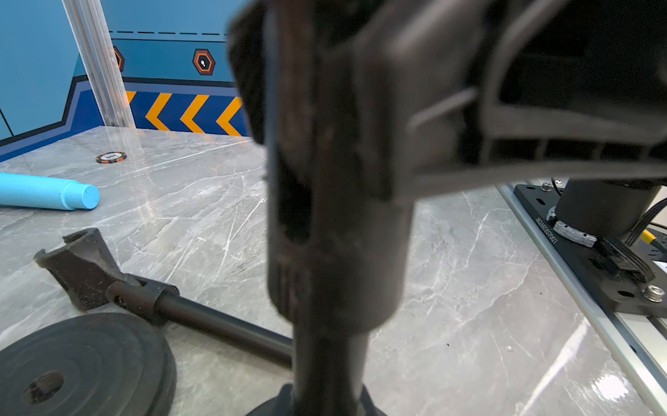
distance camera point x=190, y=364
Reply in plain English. The z-distance from the camera to point x=190, y=364 is 18.3 cm.
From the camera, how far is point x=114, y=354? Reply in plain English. Point x=114, y=354 lies at roughly 16.3 cm from the camera.
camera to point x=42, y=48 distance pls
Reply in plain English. From the lens, point x=42, y=48 is about 52.6 cm away.
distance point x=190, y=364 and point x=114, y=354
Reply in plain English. The distance of point x=190, y=364 from point x=114, y=354 is about 4.1 cm.
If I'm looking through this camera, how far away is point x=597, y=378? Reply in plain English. In this image, the depth of point x=597, y=378 is roughly 19.0 cm.
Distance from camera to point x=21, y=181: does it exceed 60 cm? no
